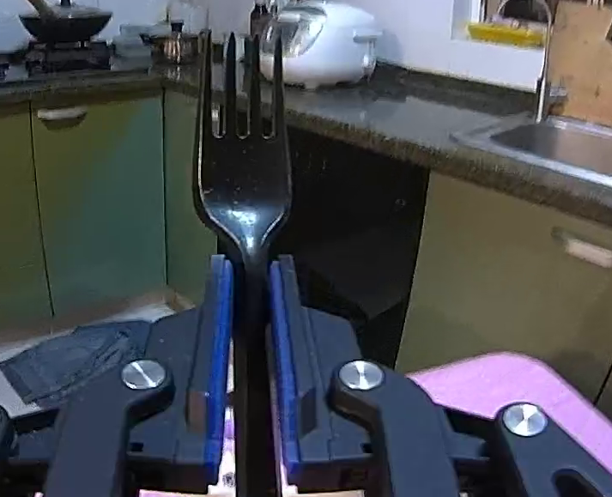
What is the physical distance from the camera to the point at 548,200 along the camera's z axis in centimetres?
71.9

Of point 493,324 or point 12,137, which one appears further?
point 12,137

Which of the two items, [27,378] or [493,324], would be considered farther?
[27,378]

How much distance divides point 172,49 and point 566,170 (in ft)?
4.332

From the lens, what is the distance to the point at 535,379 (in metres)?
0.439

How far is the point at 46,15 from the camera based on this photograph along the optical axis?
121.6 cm

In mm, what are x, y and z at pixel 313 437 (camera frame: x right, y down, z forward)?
(2, 28, 75)

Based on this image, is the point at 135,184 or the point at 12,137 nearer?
the point at 12,137

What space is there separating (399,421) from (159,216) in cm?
159.1

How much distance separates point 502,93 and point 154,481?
54.97 inches

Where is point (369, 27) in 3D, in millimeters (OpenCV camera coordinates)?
(176, -569, 1286)

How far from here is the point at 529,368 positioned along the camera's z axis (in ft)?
1.491

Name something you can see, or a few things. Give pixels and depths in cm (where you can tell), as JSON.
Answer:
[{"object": "fork", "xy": [245, 181], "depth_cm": 13.3}, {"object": "stove", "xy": [1, 61]}]

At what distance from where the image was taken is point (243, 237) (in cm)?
12.4

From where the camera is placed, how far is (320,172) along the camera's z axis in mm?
1056

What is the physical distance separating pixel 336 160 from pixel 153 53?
0.983 m

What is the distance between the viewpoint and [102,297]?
1565 mm

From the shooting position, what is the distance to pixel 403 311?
0.993 metres
